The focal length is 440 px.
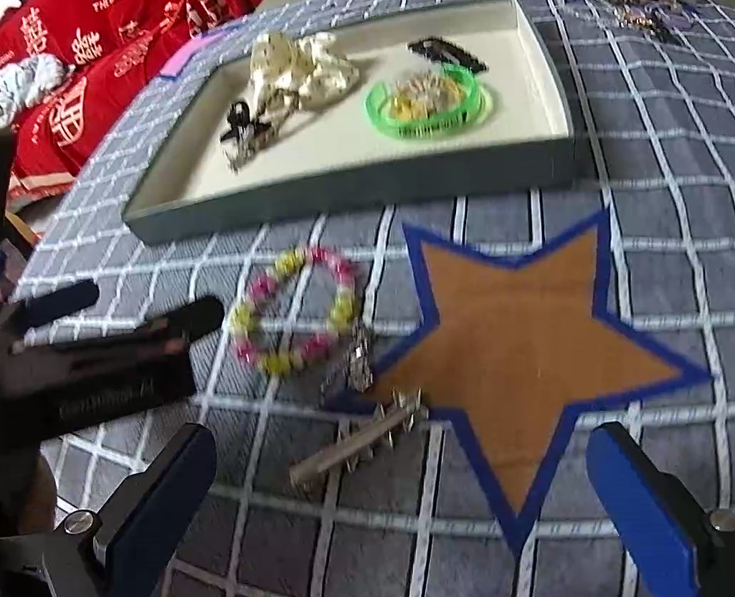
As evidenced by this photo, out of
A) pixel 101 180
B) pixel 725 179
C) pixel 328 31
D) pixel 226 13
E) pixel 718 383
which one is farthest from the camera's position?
pixel 226 13

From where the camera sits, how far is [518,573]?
0.425ft

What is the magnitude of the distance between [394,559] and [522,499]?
0.05 m

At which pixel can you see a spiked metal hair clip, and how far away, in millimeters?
(362, 444), 170 millimeters

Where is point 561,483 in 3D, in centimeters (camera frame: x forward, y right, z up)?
(14.2, 7.1, -6.9)

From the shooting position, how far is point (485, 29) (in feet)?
1.05

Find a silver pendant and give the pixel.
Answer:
(358, 362)

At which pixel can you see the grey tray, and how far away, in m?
(340, 197), 0.238 m

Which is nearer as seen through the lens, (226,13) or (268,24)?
(268,24)

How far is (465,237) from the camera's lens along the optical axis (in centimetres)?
21.5

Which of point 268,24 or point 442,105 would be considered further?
point 268,24

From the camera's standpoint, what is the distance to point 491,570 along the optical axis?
0.13m

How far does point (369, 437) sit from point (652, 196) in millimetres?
186

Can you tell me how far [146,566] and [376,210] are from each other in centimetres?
20.9

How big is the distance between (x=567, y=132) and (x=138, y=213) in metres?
0.27

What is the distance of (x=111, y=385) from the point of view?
12.1 cm

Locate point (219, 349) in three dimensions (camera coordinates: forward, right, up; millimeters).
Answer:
(227, -80, -27)

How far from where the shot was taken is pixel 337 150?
281 mm

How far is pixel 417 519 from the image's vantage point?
15.3cm

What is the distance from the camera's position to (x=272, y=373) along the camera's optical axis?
0.21 m
